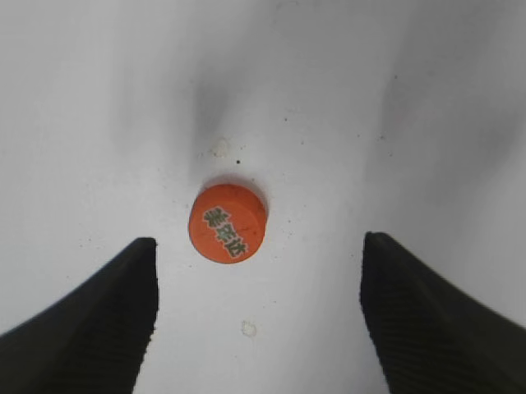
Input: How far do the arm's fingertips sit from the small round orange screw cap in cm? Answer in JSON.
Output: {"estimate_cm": 2.5}
